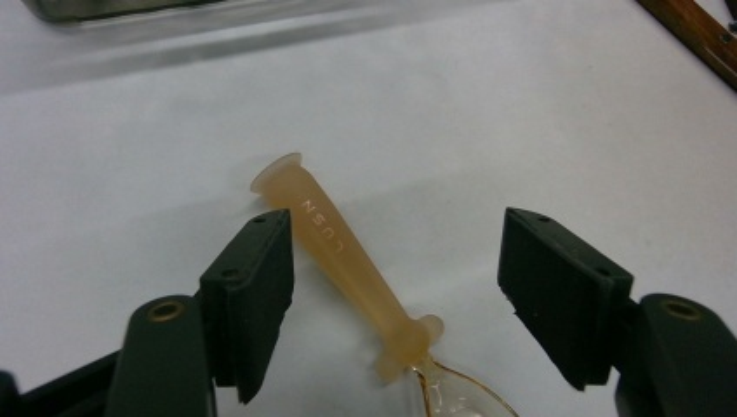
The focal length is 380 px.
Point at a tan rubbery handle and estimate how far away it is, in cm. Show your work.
Position in the image: (287, 186)
Opposite edges: (280, 159), (418, 360)
Size in the image = √((418 − 280)² + (360 − 159)²) = 244 px
Real size ≈ 8.6 cm
Depth = focal length × real size ÷ size in the image = 380 × 8.6 ÷ 244 = 13.4 cm
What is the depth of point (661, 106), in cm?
18.4
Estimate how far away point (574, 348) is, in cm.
7.4
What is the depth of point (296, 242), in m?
0.133
